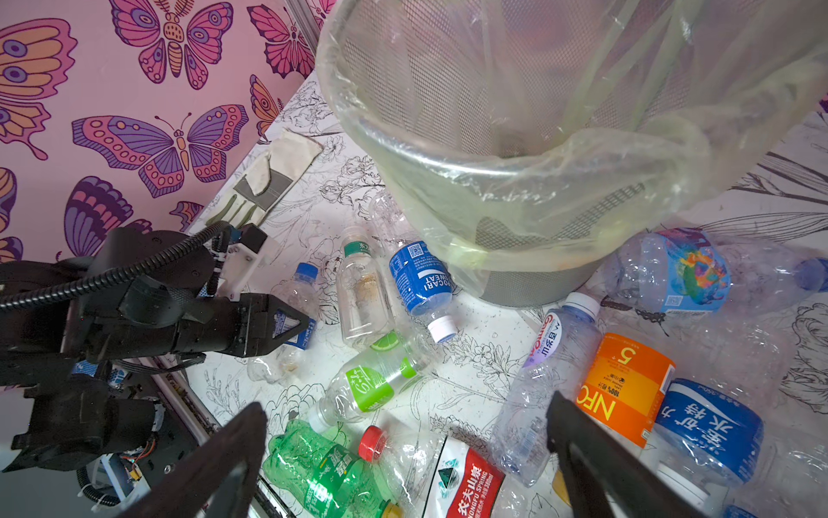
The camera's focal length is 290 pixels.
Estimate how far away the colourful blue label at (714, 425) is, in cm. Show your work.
Actual size: about 4.6 cm
Edge pixels: (699, 448), (732, 398)
Size in pixels = sqrt((732 - 699)^2 + (448 - 398)^2) = 60 px
Distance from the camera = focal length * actual size / size in pixels = 290 * 4.6 / 60 = 22.2 cm
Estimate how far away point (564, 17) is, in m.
0.269
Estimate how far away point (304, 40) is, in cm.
74.7
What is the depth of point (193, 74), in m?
0.585
